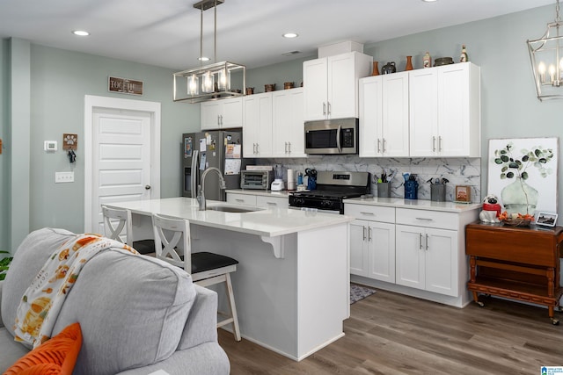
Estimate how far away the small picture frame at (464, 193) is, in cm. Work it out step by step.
Endpoints: (463, 185), (463, 203)
Physical size ≈ 17.1 cm
Size in pixels = 203 − 185 = 18 px
Focal length ≈ 420 px
Depth = focal length × physical size / size in pixels = 420 × 17.1 / 18 = 399.0 cm
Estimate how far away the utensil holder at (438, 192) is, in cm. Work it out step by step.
Endpoints: (438, 183), (438, 201)
Physical size ≈ 18.4 cm
Size in pixels = 201 − 183 = 18 px
Depth = focal length × physical size / size in pixels = 420 × 18.4 / 18 = 429.3 cm
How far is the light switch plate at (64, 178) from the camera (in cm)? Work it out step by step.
Endpoints: (54, 177), (74, 177)
Physical size ≈ 23.3 cm
Size in pixels = 74 − 54 = 20 px
Depth = focal length × physical size / size in pixels = 420 × 23.3 / 20 = 489.3 cm
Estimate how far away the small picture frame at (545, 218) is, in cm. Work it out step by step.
Endpoints: (535, 219), (557, 219)
Physical size ≈ 17.8 cm
Size in pixels = 557 − 535 = 22 px
Depth = focal length × physical size / size in pixels = 420 × 17.8 / 22 = 339.8 cm
